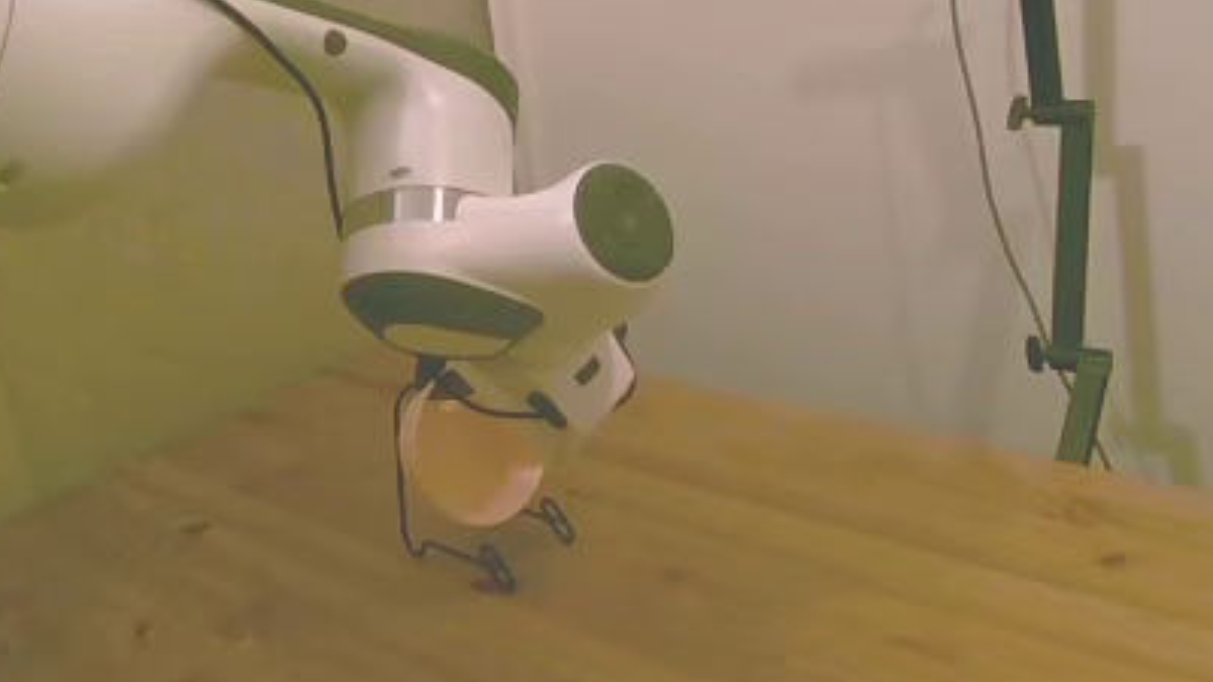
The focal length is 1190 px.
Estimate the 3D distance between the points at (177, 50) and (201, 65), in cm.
1.8
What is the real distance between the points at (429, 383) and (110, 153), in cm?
44.2
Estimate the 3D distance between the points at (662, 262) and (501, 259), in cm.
8.8
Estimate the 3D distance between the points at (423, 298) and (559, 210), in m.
0.084
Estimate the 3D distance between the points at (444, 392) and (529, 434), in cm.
9.4
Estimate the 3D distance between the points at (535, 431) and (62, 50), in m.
0.442
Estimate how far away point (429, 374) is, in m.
0.879
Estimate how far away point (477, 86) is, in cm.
66.5
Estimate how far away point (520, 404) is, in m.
0.801
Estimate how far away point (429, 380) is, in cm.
88.5
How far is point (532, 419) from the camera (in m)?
0.802
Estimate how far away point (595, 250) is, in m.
0.618
